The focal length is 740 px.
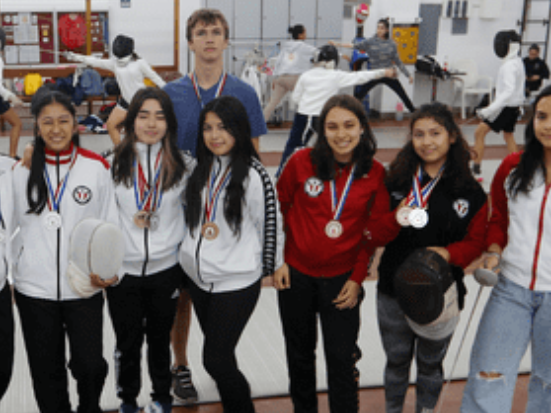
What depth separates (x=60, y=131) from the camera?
2.71 meters

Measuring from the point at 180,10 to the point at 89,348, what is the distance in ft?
38.6

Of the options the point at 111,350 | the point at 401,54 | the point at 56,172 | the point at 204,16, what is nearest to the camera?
the point at 56,172

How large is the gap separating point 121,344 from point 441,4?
11.1 meters

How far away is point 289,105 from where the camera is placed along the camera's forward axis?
39.7 ft

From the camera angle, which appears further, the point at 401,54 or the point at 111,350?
the point at 401,54

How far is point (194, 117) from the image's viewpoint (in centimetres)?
339

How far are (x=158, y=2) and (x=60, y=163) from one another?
1131 cm

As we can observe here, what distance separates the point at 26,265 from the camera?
2.78 meters

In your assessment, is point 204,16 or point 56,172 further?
point 204,16

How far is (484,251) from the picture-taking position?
9.89 feet

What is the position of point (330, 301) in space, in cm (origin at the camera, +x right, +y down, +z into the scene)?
(21, 38, 301)

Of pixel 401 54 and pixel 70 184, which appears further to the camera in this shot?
pixel 401 54

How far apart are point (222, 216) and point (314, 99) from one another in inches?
166

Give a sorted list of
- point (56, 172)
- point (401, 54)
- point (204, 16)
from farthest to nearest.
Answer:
point (401, 54), point (204, 16), point (56, 172)

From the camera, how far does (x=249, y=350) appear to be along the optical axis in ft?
14.0

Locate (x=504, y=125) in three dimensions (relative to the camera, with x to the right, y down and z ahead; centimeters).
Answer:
(236, -85, 815)

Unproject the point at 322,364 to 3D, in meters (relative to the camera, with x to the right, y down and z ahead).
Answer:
(0.25, 0.86, 4.12)

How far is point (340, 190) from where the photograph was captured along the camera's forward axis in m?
2.95

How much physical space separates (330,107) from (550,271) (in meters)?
1.00

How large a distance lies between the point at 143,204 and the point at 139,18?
11.1 m

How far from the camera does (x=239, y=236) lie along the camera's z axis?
298 centimetres

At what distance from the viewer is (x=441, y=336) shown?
3000 mm
